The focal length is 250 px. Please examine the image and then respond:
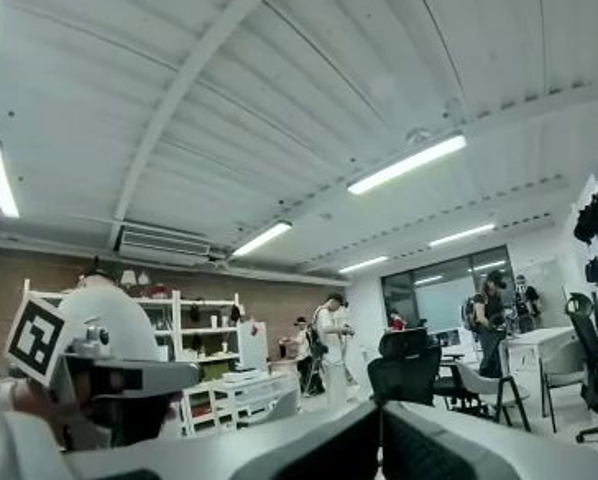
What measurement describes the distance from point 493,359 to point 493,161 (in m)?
2.38

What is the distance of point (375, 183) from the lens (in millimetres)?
2354

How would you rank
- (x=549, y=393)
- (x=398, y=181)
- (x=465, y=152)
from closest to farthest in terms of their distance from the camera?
(x=549, y=393) → (x=465, y=152) → (x=398, y=181)

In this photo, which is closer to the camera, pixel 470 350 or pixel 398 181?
pixel 398 181

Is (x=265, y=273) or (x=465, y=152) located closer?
(x=465, y=152)

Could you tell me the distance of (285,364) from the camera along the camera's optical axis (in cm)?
455.7

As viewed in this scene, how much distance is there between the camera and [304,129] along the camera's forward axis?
88.59 inches

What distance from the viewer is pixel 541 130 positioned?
1773 mm

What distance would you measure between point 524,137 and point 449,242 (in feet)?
8.47

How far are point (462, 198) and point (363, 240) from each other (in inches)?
81.47

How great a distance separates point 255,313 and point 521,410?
4.63m

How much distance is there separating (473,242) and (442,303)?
1377 millimetres

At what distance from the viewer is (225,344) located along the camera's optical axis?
3.99m

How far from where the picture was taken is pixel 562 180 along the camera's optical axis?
2.35 meters

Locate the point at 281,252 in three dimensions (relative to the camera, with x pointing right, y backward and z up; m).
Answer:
(-0.345, -5.118, -0.241)

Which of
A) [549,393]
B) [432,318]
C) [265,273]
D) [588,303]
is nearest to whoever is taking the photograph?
[588,303]

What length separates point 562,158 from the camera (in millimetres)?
2035

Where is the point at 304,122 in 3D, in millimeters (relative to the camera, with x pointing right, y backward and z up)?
(11, -2177, 1025)

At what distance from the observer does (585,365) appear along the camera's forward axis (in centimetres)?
73.0

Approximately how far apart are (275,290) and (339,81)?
4.34m

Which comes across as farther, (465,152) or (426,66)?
(465,152)

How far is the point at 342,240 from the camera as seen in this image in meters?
4.77

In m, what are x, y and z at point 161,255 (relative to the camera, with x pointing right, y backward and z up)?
(-2.340, -4.292, -0.205)
